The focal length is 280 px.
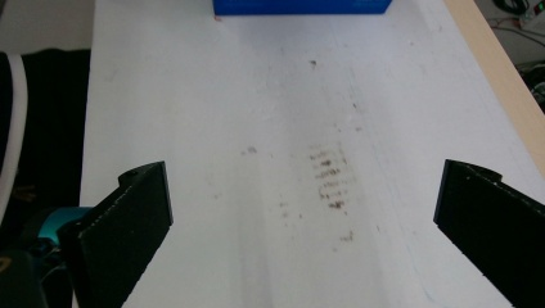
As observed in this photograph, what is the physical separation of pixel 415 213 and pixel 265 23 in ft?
0.964

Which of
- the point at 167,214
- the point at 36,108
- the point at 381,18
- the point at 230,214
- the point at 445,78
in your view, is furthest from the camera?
the point at 381,18

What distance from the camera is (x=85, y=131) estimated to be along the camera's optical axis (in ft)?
0.914

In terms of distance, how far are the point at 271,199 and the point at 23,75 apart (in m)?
0.354

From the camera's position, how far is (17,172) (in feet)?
1.039

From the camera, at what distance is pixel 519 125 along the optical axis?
361 millimetres

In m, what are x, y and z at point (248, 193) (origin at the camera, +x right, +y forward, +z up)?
(-0.023, 0.276, -0.039)

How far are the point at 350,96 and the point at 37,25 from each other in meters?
1.540

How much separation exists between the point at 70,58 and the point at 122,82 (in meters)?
0.146

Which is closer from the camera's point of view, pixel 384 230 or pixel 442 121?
pixel 384 230

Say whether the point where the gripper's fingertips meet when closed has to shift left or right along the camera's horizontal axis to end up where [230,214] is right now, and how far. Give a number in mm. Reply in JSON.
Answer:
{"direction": "left", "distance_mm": 48}

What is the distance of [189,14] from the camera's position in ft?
1.168

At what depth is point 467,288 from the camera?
0.269 meters

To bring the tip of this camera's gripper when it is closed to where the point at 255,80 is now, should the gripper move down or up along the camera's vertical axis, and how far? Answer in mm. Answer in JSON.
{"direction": "up", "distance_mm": 93}

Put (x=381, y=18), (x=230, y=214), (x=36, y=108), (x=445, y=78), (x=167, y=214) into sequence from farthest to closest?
(x=381, y=18) → (x=445, y=78) → (x=36, y=108) → (x=230, y=214) → (x=167, y=214)

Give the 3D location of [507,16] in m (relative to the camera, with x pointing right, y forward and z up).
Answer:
(1.221, 1.444, 0.716)

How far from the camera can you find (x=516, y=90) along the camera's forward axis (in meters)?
0.399

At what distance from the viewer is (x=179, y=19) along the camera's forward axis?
350 millimetres

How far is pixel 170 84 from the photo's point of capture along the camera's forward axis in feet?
1.024

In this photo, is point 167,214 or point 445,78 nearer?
point 167,214

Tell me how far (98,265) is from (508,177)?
0.413m

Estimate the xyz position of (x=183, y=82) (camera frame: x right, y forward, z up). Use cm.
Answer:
(-10.0, 31.5, 8.0)

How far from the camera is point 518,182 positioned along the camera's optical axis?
0.325m

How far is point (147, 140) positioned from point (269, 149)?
0.410 ft

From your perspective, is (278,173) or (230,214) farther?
(278,173)

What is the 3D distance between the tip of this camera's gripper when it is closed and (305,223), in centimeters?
17.3

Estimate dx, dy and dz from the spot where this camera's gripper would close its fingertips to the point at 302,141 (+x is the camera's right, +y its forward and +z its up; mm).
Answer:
(25, 194, 20)
